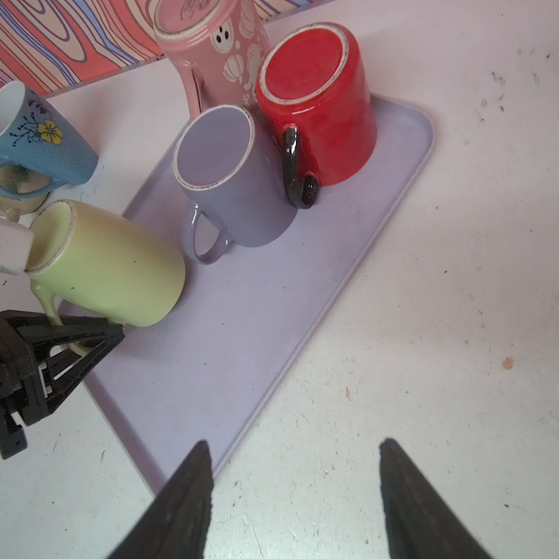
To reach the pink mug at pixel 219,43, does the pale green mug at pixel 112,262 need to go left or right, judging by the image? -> Right
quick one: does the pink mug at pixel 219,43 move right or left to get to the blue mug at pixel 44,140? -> Left
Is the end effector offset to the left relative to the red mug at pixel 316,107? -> Yes
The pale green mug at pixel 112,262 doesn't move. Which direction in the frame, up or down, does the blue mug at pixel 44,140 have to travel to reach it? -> Down
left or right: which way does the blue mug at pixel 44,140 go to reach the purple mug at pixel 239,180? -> Right
